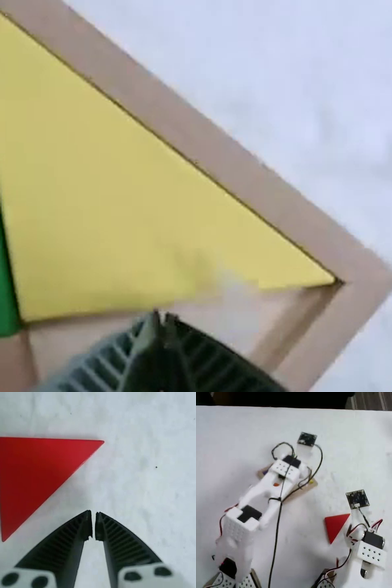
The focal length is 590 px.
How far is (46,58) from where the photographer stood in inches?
5.14

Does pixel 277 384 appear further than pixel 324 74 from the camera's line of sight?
No

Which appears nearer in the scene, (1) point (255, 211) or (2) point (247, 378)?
(2) point (247, 378)

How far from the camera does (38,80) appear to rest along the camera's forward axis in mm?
131

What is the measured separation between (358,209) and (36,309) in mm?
77

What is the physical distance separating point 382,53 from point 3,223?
0.092 m

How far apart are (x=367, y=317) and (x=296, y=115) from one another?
0.163 ft

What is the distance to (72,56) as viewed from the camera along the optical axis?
5.14 inches

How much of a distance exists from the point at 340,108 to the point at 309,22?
0.020 metres

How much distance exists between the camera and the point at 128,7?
129 millimetres

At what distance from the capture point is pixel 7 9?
0.129 m

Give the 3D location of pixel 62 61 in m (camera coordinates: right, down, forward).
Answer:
(-0.029, -0.029, 0.131)

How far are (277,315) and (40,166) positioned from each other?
6.4 centimetres

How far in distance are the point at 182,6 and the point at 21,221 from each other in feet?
0.193

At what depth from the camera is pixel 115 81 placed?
13.1 centimetres

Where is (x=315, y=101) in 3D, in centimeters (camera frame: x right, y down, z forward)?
(2.6, -2.1, 13.3)

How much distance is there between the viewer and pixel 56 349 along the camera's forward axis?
0.137 m

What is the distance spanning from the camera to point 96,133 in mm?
133

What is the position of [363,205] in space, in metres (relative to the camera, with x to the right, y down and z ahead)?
(0.038, 0.002, 0.135)

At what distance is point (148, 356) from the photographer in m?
0.115

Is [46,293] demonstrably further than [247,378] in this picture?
Yes
